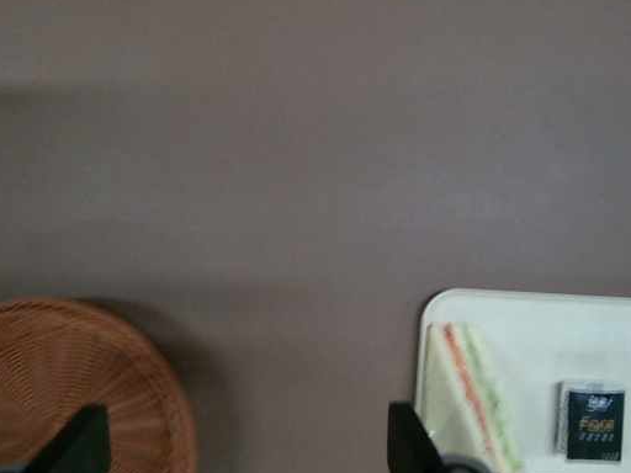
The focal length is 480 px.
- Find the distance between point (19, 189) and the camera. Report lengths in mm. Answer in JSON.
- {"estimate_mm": 495}
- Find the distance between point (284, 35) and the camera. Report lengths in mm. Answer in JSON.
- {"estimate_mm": 484}
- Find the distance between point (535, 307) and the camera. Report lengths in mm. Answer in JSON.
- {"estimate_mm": 482}
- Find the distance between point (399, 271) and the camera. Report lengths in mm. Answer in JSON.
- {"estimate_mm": 487}
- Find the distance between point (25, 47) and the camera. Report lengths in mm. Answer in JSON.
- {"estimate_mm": 492}
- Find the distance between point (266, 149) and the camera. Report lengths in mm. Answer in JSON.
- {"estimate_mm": 487}
